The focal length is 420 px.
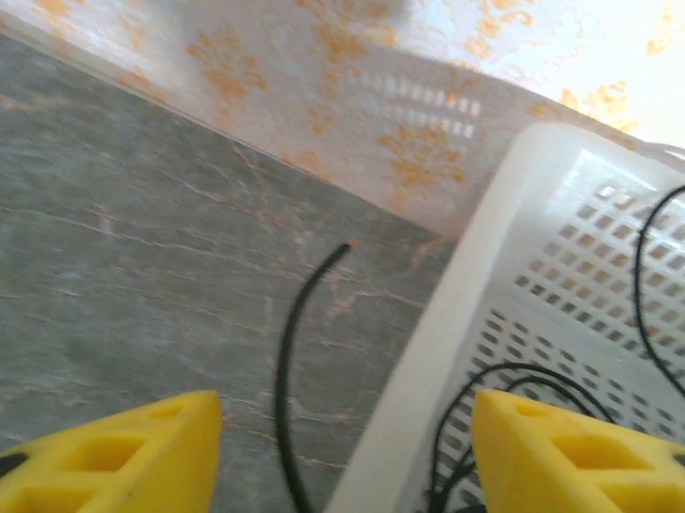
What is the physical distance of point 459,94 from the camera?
235 millimetres

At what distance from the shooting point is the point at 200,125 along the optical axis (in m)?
0.292

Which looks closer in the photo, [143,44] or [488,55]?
[488,55]

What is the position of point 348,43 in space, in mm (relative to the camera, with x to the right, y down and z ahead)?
(1, -120, 237)

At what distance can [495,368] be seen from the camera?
226mm

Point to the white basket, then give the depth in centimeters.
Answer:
[482, 257], 14.3 centimeters

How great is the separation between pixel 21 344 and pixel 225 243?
0.348 feet

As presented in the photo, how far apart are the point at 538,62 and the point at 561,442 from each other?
19.8cm

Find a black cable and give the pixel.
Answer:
(283,358)

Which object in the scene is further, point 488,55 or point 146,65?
point 146,65

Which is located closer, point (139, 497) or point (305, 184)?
point (139, 497)

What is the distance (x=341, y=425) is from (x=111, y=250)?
0.500 ft

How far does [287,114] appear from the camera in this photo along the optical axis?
0.288 m

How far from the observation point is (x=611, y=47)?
19.3cm

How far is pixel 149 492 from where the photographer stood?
0.201 feet

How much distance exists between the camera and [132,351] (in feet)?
0.651

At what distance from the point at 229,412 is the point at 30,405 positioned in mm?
82

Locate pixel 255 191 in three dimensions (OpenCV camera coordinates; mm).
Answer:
(-59, -40, 271)

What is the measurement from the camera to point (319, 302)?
0.238 m
